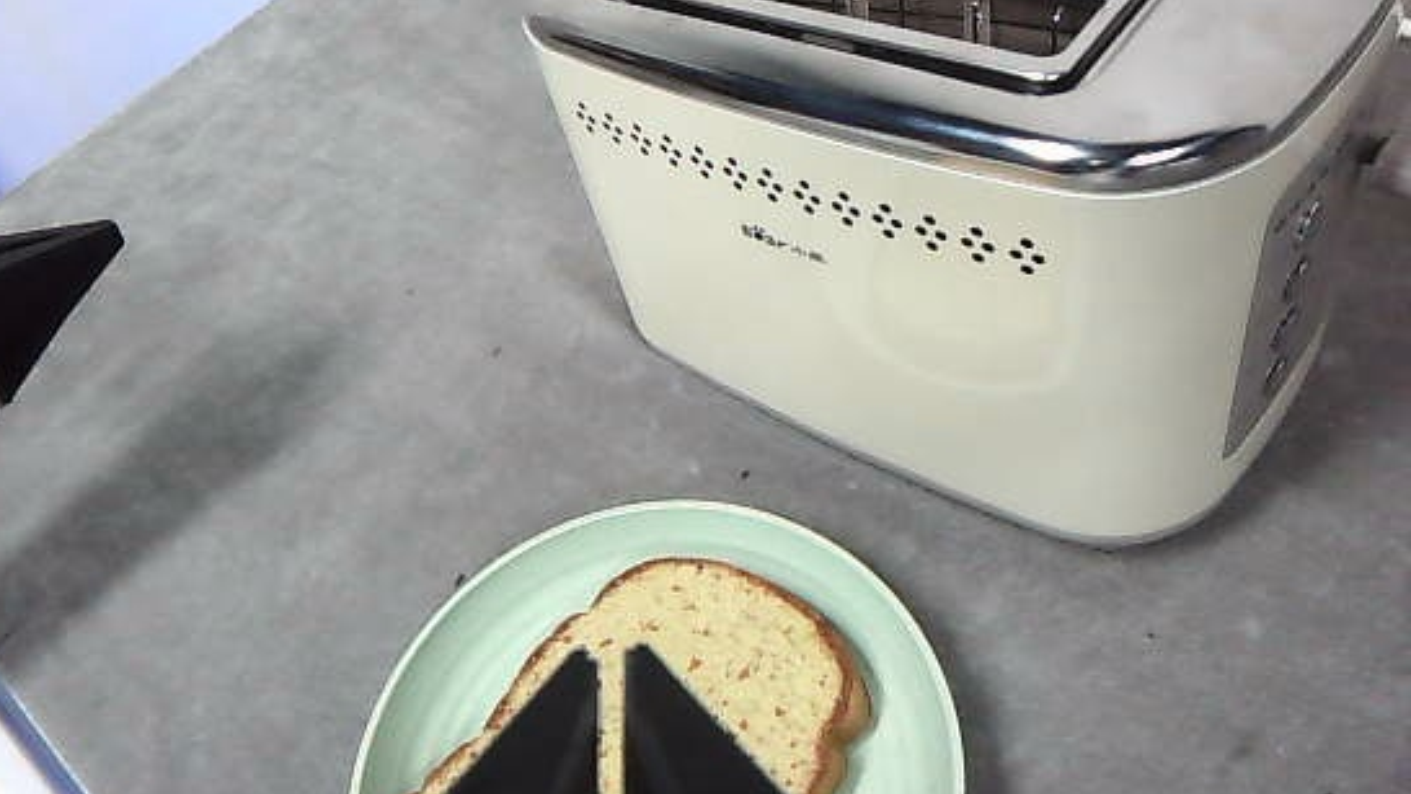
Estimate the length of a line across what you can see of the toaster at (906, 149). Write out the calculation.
Real size ~ 23.9 cm
Edge pixels: (554, 102), (1346, 208)
Size in pixels = sqrt((1346 - 554)**2 + (208 - 102)**2) = 799 px
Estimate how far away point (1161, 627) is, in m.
0.380
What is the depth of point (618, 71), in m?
0.361
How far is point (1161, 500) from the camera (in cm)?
36.5
